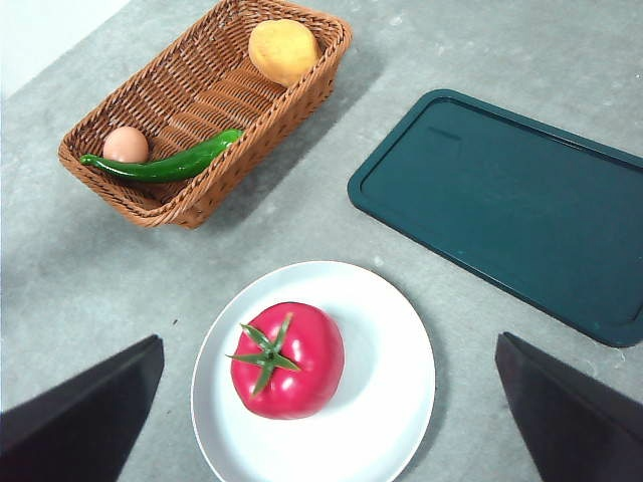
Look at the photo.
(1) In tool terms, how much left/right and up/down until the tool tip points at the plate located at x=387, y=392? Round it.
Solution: Right: 2in, down: 6in
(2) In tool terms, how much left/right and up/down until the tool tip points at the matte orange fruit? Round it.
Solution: Left: 2in, up: 3in
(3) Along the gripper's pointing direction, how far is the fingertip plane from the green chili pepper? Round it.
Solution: ~14in
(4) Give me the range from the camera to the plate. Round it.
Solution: ~13in
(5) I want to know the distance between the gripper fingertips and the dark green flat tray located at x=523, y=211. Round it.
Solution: ~12in
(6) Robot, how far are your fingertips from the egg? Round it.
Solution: ~17in
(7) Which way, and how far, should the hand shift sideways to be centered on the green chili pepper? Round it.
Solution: Left: 6in
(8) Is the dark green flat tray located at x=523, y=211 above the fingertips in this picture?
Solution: Yes
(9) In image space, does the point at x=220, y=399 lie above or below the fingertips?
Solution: Below
